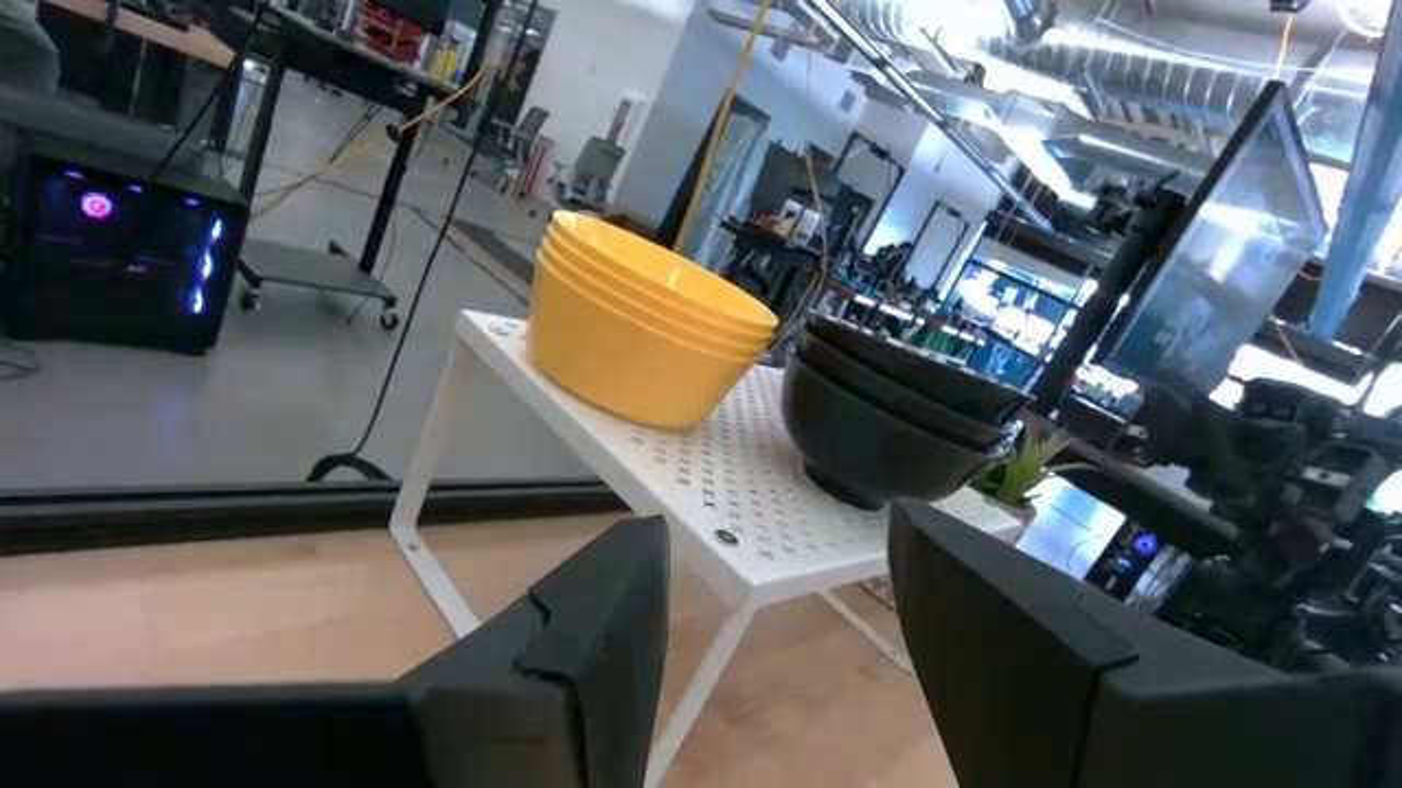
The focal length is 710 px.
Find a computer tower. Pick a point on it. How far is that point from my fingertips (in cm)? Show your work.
Where the fingertips would meet: at (772, 525), depth ≈ 11.0 cm
Computer tower: at (123, 239), depth ≈ 194.0 cm
Forward = object depth − fingertip depth = 194.0 − 11.0 = 183.0 cm
Right of the fingertips ≈ -162.3 cm
Down from the fingertips ≈ -46.8 cm
Total distance = √(forward² + right² + down²) = √(183.0² + (-162.3)² + (-46.8)²) = 249.0 cm
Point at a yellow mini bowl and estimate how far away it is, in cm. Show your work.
Location: (566, 248)
Edges: (547, 241), (752, 340)
Span in the image = √((752 − 547)² + (340 − 241)²) = 228 px
Physical span ≈ 10.0 cm
Depth = focal length × physical span ÷ span in the image = 710 × 10.0 ÷ 228 = 31.1 cm
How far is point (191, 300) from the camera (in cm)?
211.5
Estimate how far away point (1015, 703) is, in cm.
7.0
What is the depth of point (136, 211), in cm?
193.4
